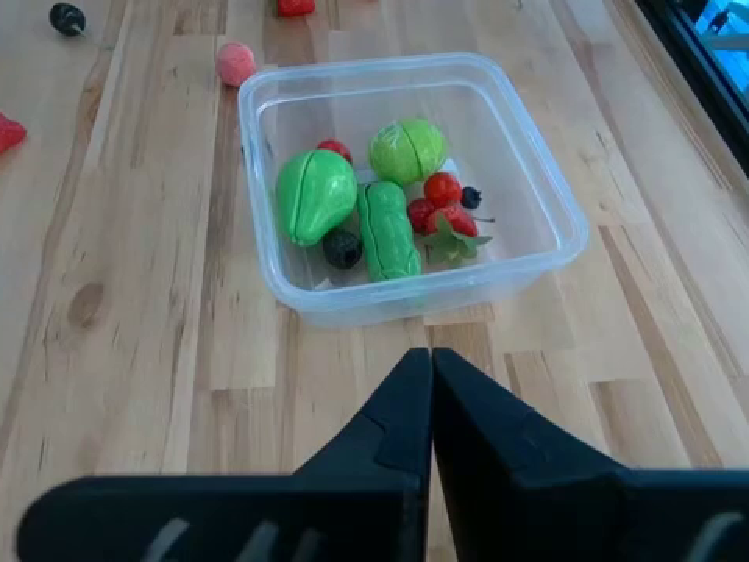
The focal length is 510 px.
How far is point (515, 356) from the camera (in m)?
0.303
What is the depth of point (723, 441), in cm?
28.7
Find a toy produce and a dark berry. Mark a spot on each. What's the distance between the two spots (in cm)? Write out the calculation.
Toy produce: pixel (317, 181), depth ≈ 30.2 cm
Dark berry: pixel (340, 244), depth ≈ 31.4 cm
Gap across the image ≈ 3.8 cm
Depth gap = 31.4 - 30.2 = 1.2 cm
Distance = sqrt(gap across the image^2 + depth gap^2) = sqrt(3.8^2 + 1.2^2) = 4.0 cm
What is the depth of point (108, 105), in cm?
37.9
